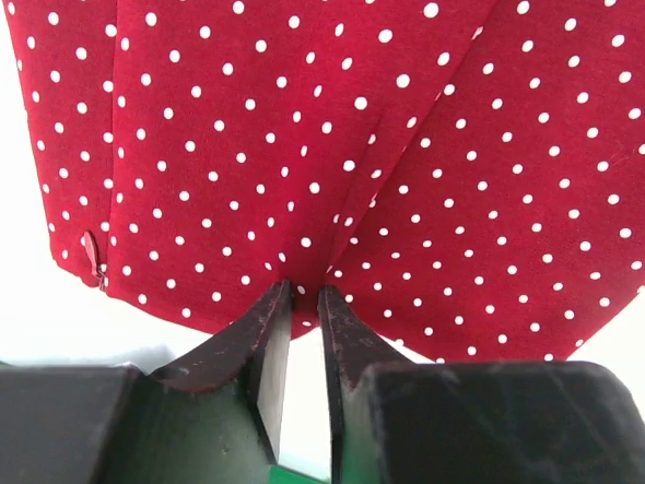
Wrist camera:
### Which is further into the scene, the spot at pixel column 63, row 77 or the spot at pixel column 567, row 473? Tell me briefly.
The farther one is the spot at pixel column 63, row 77.

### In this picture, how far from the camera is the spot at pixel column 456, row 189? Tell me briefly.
It's 0.148 m away.

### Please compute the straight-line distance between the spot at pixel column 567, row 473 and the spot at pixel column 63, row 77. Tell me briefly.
Around 0.179 m.

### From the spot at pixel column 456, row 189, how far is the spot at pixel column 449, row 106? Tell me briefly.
I'd say 0.028 m.

